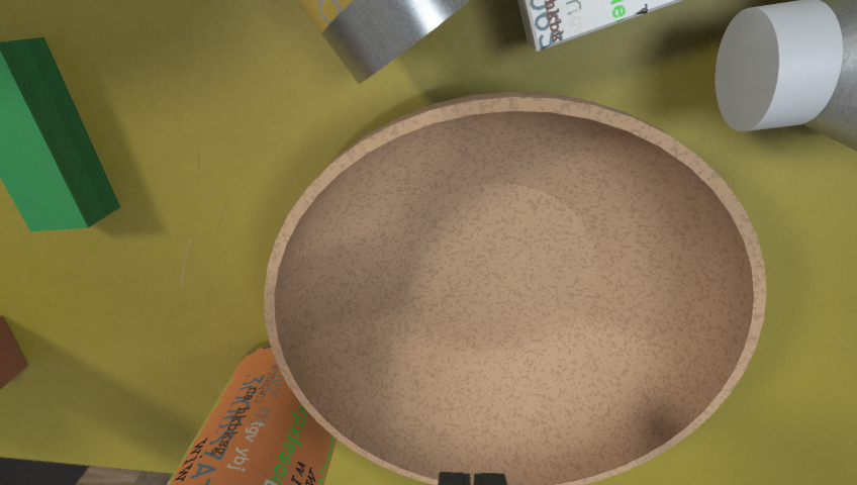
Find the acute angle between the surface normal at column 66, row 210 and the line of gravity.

0 deg.

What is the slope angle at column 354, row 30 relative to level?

29 deg.

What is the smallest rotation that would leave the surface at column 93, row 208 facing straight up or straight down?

90 deg.

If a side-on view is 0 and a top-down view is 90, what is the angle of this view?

61 deg.

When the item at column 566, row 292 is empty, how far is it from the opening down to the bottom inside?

40 mm.

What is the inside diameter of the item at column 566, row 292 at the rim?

147 mm.

